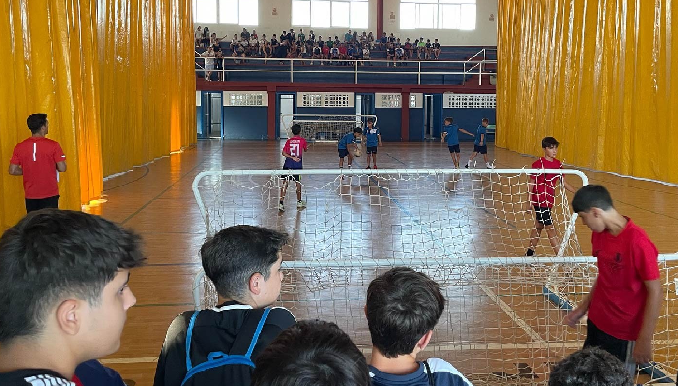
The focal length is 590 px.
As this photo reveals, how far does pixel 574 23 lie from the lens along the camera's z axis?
18023 millimetres

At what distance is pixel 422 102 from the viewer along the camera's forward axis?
3046cm

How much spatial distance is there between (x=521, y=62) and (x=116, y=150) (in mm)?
15875

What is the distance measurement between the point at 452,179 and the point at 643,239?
38.2 feet

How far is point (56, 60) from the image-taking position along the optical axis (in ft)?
29.5

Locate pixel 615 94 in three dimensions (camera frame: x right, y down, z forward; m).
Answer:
(7.35, -2.62, 15.59)

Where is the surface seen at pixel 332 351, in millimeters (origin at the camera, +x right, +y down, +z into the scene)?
(-14, 334, 1240)

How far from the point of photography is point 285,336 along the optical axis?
4.30 ft

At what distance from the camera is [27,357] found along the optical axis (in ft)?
4.12

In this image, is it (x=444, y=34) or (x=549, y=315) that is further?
(x=444, y=34)

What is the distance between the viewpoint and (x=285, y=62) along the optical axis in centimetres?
3080

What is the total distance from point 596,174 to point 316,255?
11.4 m

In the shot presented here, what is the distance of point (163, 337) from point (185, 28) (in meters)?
22.0

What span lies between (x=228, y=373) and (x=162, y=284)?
15.1 feet

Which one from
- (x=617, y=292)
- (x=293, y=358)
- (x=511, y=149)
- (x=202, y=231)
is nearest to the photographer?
(x=293, y=358)

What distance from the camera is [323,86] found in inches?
1115

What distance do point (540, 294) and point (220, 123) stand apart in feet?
89.5

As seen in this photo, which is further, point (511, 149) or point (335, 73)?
point (335, 73)

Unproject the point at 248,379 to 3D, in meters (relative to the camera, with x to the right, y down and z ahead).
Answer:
(-0.27, 0.56, 1.78)

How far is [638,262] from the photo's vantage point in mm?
3053

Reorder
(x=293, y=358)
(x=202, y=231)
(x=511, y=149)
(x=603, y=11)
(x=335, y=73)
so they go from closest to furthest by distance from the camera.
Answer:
(x=293, y=358)
(x=202, y=231)
(x=603, y=11)
(x=511, y=149)
(x=335, y=73)

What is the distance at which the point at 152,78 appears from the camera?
1802cm

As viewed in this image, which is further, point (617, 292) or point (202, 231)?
point (202, 231)
